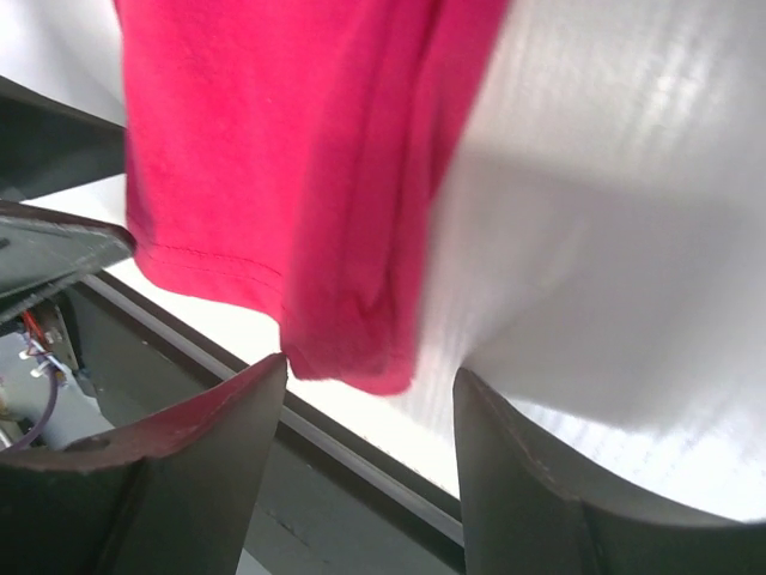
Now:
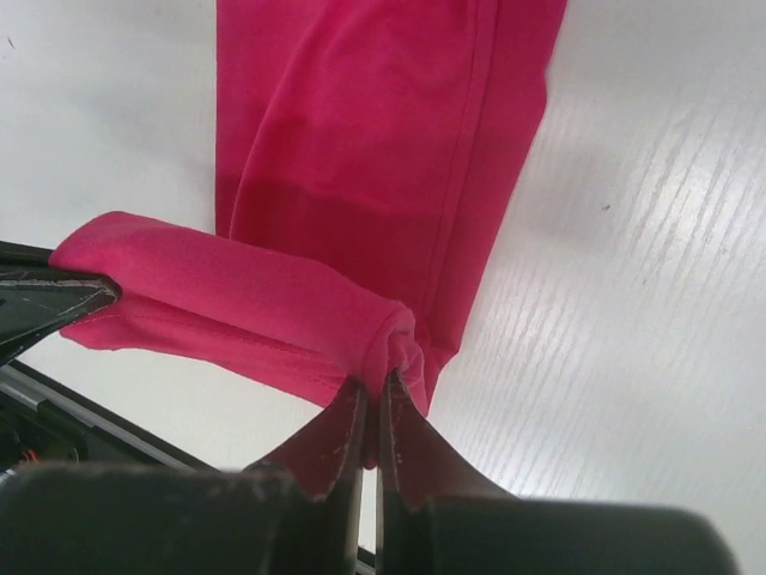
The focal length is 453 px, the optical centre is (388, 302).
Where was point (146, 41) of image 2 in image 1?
out of view
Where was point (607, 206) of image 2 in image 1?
out of view
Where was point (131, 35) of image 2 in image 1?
out of view
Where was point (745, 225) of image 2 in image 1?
out of view
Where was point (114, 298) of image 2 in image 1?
moved
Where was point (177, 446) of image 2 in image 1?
[137, 318]
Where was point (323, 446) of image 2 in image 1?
on the gripper
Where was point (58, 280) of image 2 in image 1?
moved
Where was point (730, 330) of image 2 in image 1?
out of view
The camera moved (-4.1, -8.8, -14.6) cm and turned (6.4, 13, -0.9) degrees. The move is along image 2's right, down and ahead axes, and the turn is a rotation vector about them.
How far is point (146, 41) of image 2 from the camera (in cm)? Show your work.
Match in image 1: out of view, so can't triangulate
Estimated depth ~ 26.7 cm
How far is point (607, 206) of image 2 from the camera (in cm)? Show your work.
Match in image 1: out of view, so can't triangulate
Estimated depth ~ 21.6 cm
